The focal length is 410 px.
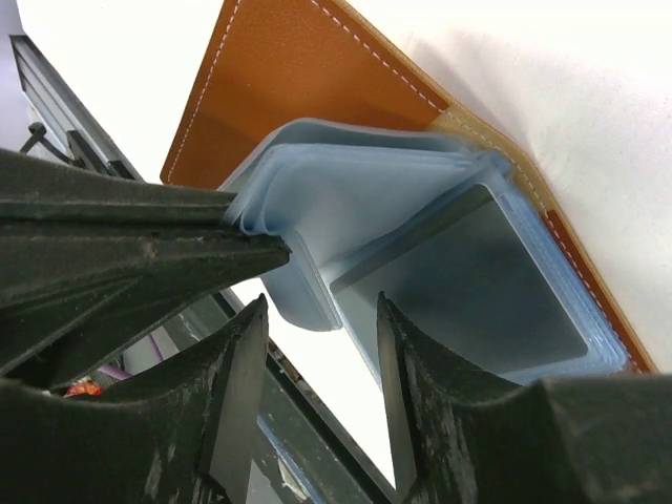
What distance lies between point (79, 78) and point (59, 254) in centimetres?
37.8

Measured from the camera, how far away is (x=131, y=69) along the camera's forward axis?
0.284 metres

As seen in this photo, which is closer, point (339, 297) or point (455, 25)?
point (455, 25)

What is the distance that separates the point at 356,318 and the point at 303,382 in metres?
0.106

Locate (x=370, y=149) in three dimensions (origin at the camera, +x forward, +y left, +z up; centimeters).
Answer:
(9.3, -0.7, 2.4)

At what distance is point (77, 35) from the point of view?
339mm

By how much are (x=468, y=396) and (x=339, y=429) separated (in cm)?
19.5

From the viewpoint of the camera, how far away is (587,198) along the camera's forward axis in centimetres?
10.5

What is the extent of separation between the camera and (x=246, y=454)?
4.39 inches

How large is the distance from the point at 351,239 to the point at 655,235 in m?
0.081

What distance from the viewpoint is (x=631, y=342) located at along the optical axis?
0.351 feet

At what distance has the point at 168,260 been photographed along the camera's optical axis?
91 millimetres

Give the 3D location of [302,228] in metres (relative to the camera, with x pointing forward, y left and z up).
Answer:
(0.114, 0.010, 0.007)

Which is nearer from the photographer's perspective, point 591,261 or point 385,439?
point 591,261

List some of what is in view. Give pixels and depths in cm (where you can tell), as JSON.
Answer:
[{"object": "black card", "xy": [473, 277], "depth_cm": 12.3}, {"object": "cover", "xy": [295, 74]}]

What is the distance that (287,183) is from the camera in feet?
0.295

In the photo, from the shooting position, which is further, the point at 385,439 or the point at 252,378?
the point at 385,439

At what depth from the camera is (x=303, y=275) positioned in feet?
0.400
